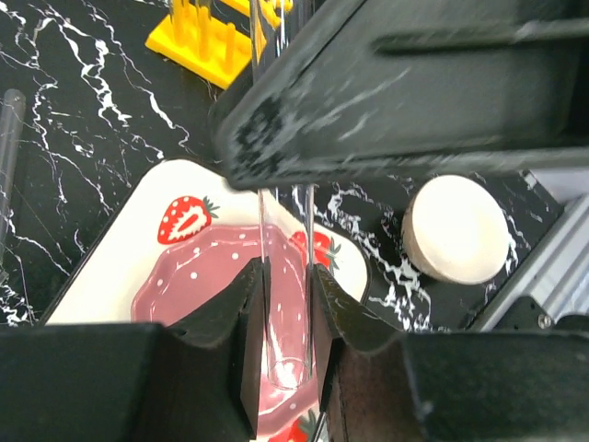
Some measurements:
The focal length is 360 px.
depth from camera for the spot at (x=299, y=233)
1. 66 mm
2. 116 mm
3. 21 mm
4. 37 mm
2. 116 mm
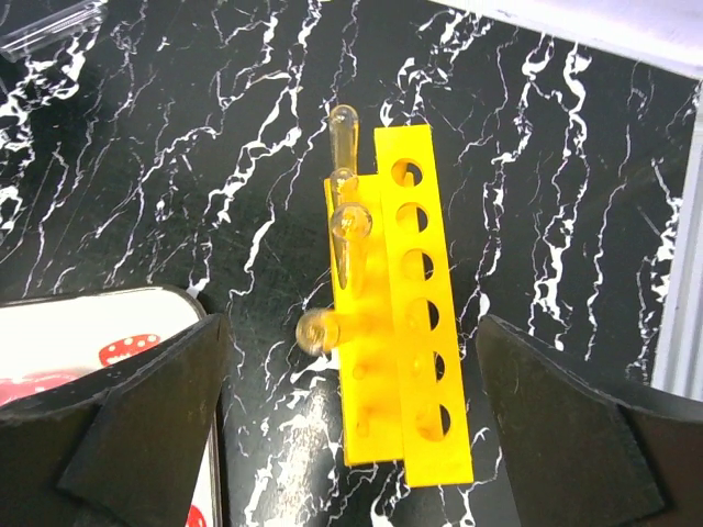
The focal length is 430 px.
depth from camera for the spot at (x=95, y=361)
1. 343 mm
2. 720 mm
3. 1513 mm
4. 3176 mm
1. 343 mm
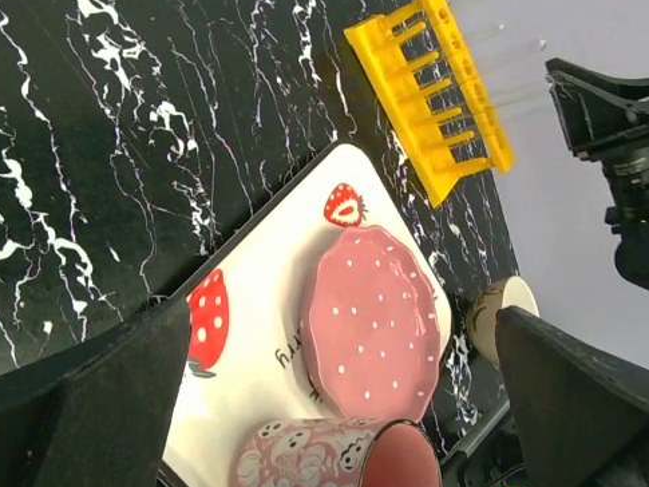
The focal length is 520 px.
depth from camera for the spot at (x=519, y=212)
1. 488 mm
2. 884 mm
2. 884 mm
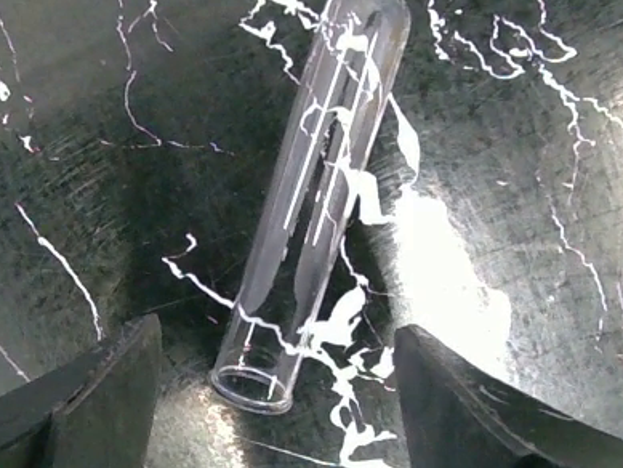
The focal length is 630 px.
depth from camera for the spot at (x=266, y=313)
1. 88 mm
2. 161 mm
2. 161 mm
